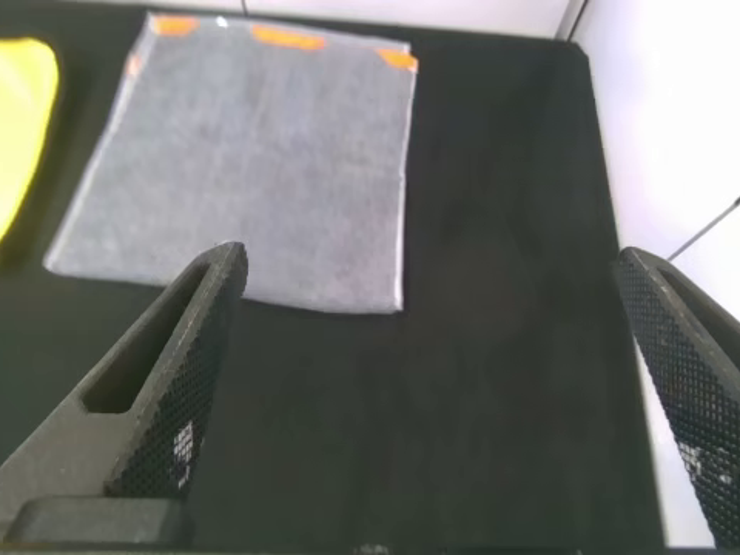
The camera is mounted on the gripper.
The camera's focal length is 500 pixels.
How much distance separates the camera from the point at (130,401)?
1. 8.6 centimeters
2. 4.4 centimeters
1
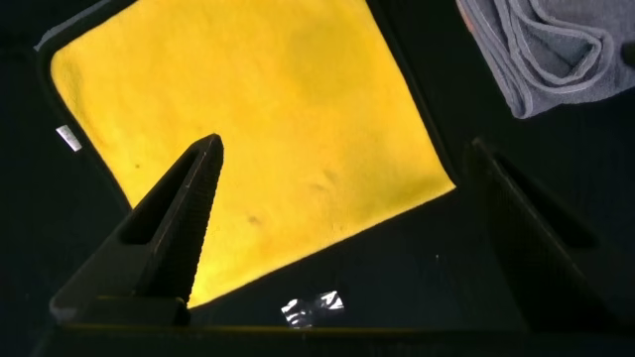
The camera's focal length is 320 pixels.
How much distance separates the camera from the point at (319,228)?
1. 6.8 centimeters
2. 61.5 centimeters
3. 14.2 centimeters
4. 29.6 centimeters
4
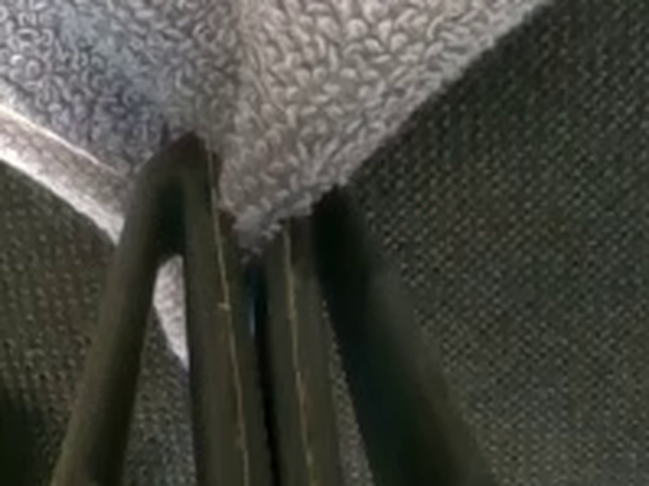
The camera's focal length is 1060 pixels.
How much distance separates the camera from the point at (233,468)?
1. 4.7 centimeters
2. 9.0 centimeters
2
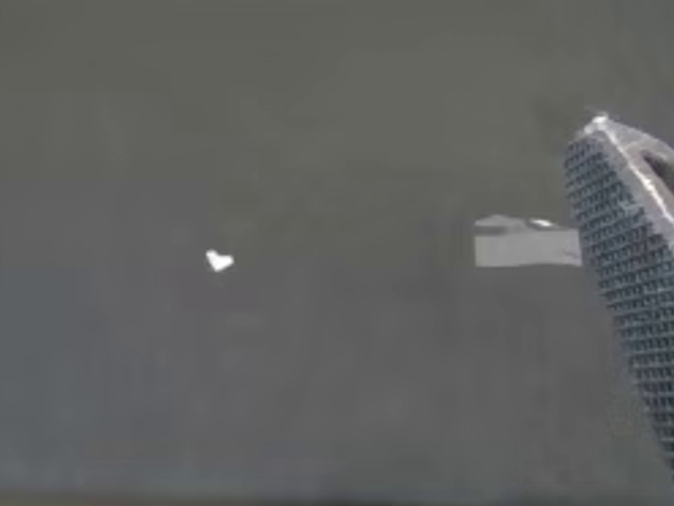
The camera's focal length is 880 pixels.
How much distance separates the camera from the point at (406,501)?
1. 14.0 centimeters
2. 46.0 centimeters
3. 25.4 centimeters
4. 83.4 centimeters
2
